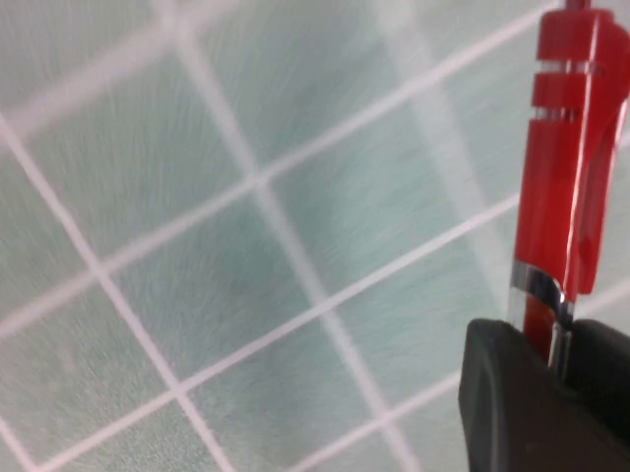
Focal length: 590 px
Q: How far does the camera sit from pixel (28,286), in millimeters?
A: Approximately 159 millimeters
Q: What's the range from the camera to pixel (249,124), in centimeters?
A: Approximately 15.2 centimeters
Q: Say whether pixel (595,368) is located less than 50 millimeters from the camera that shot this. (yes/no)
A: No
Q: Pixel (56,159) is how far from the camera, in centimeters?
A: Approximately 15.1 centimeters
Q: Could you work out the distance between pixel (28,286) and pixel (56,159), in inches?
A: Approximately 1.4 inches
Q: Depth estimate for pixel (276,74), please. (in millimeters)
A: Approximately 149 millimeters
